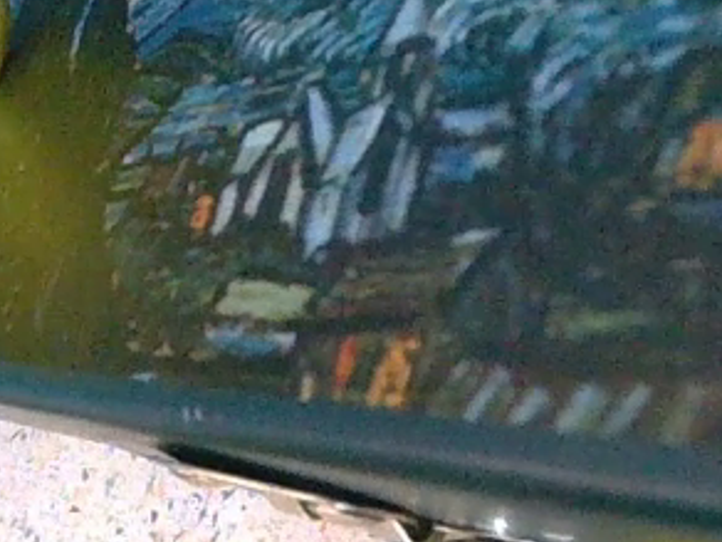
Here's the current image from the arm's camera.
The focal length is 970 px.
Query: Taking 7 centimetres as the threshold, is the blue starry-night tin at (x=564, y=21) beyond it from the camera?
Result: no
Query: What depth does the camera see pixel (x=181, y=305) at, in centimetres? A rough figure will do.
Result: 6 centimetres
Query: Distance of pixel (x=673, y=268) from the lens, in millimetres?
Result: 37 millimetres
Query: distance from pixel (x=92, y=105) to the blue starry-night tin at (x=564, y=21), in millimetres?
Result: 53 millimetres
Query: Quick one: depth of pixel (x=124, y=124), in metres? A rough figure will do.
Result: 0.08 metres
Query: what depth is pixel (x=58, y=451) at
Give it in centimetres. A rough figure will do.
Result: 22 centimetres
